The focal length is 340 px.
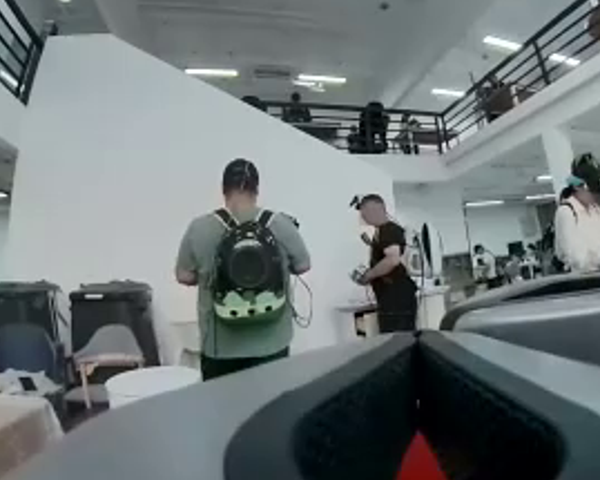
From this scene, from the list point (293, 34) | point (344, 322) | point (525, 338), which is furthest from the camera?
point (293, 34)

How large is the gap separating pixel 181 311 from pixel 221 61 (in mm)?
4836

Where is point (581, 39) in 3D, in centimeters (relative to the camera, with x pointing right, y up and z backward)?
(307.8, 228.0, -246.5)

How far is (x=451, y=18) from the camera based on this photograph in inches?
167.15

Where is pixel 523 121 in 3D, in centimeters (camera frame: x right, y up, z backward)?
(257.4, 137.3, -318.2)

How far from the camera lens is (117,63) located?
3.099 m

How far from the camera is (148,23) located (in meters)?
4.920

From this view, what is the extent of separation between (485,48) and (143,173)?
17.253ft

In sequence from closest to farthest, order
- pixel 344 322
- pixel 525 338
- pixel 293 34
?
pixel 525 338
pixel 344 322
pixel 293 34

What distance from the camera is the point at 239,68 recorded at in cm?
607.7

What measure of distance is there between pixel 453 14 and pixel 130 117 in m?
4.735

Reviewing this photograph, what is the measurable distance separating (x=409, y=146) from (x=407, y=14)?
7.289 feet

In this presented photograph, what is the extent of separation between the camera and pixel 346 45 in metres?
5.379

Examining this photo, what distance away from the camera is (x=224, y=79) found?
240.97 inches

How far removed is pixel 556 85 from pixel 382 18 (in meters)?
3.275

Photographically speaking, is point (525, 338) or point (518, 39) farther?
point (518, 39)

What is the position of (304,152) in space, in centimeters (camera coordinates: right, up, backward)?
(2.1, 83.8, -326.1)

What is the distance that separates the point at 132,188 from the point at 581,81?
439.5 centimetres

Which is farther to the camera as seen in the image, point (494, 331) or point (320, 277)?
point (320, 277)

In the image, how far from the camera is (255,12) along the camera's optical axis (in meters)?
4.808

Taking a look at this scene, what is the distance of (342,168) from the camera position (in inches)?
130.01

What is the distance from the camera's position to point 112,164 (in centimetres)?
302.4

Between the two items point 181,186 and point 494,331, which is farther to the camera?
point 181,186
